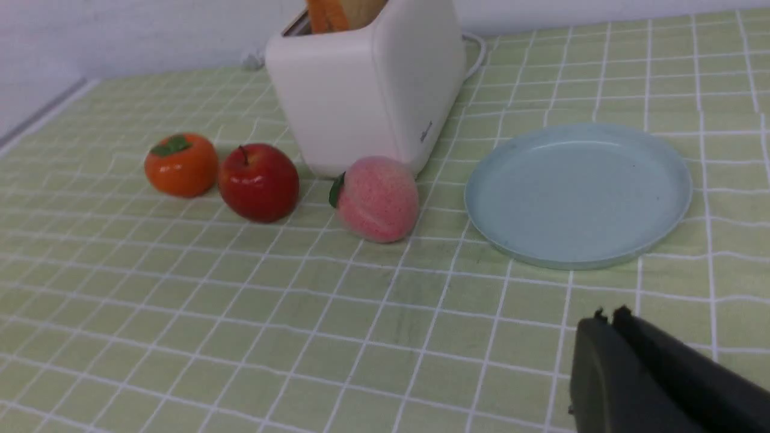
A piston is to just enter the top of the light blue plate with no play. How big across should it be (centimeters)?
17.6

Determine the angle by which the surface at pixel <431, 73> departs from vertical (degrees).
2

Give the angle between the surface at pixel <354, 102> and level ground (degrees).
88

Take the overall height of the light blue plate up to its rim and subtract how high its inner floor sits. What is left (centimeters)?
1.4

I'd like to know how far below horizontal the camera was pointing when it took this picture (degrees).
38

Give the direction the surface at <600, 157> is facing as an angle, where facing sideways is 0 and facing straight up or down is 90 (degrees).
87

